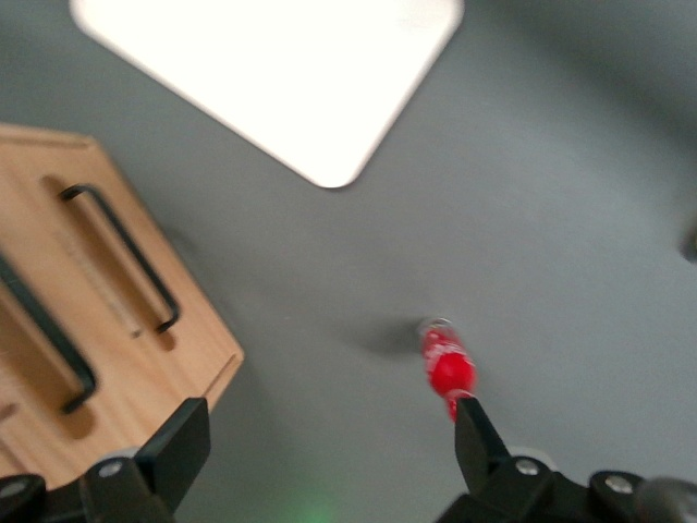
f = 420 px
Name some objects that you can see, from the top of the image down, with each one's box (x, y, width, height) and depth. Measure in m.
- white board: [71, 0, 393, 187]; 0.503 m
- wooden drawer cabinet: [0, 125, 243, 362]; 0.397 m
- red bottle: [418, 318, 59, 103]; 0.446 m

